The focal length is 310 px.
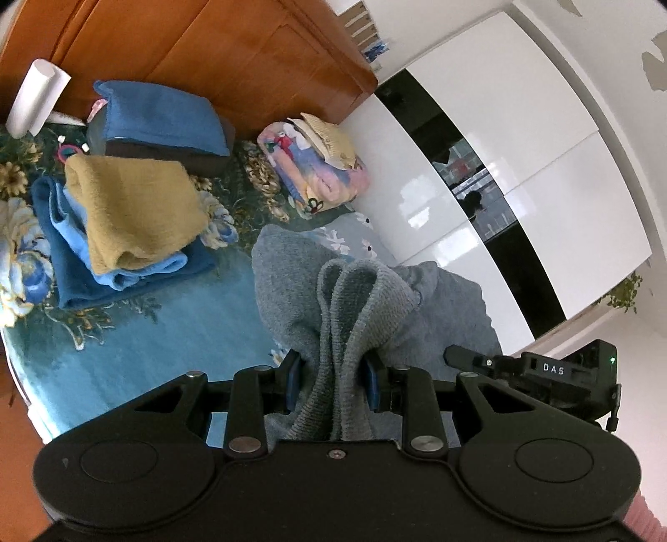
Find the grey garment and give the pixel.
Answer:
(367,300)

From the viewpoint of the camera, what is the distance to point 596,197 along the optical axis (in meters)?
1.559

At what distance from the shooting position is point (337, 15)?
93.9 cm

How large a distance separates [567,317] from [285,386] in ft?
7.954

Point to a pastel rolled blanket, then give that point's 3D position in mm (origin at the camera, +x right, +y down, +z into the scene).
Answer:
[316,166], at (-93, -451, 1192)

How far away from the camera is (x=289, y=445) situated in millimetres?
60

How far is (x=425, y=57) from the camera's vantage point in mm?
1671

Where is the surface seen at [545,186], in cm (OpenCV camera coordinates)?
(136.9, -61.8, 167.6)

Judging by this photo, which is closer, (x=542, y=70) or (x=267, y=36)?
(x=267, y=36)

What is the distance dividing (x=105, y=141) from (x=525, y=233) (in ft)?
7.146

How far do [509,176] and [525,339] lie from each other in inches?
45.57

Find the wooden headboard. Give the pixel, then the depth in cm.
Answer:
(234,54), 68.8 cm

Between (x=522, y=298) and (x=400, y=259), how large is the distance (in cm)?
91.9

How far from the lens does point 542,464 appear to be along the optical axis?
0.153ft

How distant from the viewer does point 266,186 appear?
44.44 inches

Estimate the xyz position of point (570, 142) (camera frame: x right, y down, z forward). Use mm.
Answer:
(1560, -924, 1531)

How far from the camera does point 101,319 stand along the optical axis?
0.394 metres

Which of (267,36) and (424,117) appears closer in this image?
(267,36)

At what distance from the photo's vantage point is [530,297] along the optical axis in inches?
74.19

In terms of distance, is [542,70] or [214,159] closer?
[214,159]
